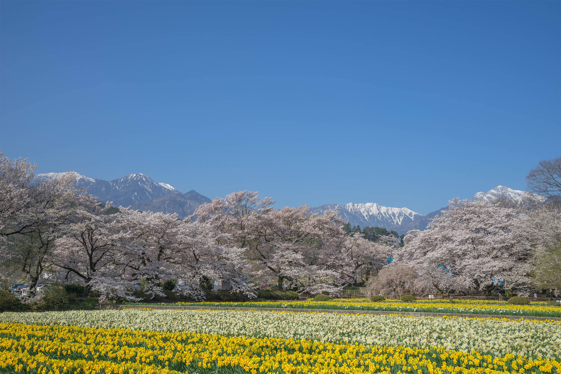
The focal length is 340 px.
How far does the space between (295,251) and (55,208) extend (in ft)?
69.4

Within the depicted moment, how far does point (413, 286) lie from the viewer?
28484 mm

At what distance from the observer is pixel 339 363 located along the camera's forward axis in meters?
5.35

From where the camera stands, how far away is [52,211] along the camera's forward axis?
19.4m

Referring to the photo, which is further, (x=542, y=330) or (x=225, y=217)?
(x=225, y=217)

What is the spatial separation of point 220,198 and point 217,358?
99.5ft

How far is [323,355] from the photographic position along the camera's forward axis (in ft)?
18.9

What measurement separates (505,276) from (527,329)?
2175 cm

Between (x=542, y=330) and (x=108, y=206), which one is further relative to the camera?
(x=108, y=206)

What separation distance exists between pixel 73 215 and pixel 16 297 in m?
5.40

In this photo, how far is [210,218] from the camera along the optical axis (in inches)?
1369

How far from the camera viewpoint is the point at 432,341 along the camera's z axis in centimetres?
709

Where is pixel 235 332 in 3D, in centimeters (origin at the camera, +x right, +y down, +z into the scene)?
(-115, 372, 877)

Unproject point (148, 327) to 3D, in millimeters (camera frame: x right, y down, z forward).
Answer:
(-3782, 4044, 9859)

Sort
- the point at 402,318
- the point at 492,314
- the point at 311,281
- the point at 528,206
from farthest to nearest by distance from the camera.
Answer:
the point at 528,206
the point at 311,281
the point at 492,314
the point at 402,318

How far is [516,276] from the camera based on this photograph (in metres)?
25.8

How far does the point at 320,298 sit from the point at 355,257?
24370 millimetres

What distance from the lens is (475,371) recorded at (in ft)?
15.3

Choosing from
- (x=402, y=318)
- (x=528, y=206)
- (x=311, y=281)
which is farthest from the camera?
(x=528, y=206)

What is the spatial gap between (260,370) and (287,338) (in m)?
3.01

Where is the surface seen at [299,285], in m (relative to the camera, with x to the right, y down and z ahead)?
(1.80, 9.53, 33.12)

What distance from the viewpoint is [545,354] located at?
241 inches

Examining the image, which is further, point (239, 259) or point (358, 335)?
point (239, 259)
